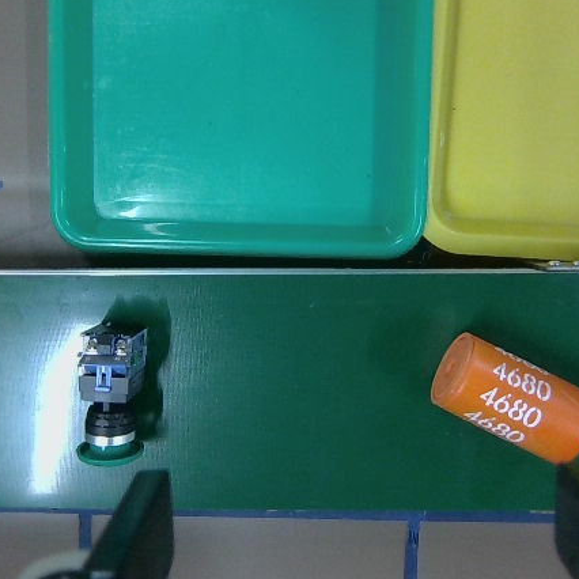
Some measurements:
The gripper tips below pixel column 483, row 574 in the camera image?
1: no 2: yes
1
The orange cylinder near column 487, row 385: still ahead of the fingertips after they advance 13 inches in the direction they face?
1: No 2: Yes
1
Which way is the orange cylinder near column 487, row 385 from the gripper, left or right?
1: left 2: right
2
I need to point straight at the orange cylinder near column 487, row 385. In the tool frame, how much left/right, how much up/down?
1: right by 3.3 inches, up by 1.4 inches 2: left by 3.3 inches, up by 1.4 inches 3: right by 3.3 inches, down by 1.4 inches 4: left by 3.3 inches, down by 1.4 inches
3
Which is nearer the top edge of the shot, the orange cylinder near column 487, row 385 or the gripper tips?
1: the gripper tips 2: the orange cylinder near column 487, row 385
2
